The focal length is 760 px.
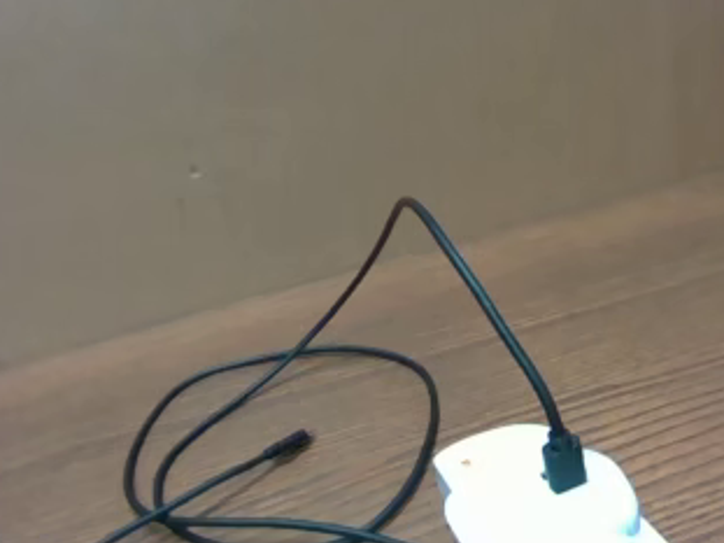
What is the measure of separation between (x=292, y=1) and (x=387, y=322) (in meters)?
0.247

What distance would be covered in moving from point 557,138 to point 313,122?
208mm

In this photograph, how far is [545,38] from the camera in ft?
1.983

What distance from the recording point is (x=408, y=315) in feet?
1.795

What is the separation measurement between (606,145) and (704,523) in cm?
39.7

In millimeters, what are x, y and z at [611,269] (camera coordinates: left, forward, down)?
(-181, 548, -2)

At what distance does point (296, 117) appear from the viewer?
0.590 metres

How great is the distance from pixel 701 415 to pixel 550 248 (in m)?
0.239

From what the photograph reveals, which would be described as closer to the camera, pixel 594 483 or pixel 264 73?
pixel 594 483

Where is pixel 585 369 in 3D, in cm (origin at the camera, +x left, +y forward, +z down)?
(-13.1, 44.1, 5.7)

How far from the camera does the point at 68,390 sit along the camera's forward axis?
1.815ft

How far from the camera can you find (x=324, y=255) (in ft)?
2.078

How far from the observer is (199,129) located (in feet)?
1.901

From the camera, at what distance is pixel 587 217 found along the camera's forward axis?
638 millimetres

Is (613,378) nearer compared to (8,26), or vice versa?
(613,378)

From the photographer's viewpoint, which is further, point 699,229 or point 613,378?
point 699,229

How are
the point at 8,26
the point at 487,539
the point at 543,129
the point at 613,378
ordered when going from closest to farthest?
the point at 487,539 → the point at 613,378 → the point at 8,26 → the point at 543,129

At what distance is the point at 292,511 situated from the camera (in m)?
0.383

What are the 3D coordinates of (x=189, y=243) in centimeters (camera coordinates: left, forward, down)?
(13.8, 60.9, -2.2)

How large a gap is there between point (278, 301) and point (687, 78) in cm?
39.4

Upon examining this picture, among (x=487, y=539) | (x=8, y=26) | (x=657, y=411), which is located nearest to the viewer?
(x=487, y=539)

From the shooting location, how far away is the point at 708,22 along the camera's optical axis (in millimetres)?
625

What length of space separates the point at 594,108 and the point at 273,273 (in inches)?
11.93
